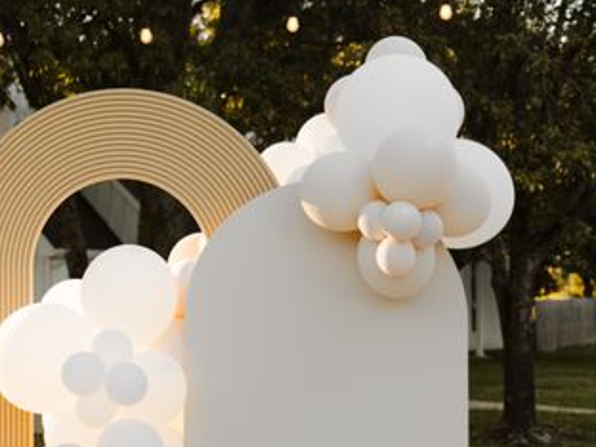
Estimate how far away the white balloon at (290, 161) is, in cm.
677.3
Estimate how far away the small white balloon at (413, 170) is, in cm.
542.2
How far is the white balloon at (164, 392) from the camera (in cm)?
580.1
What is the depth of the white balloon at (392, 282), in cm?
560.9
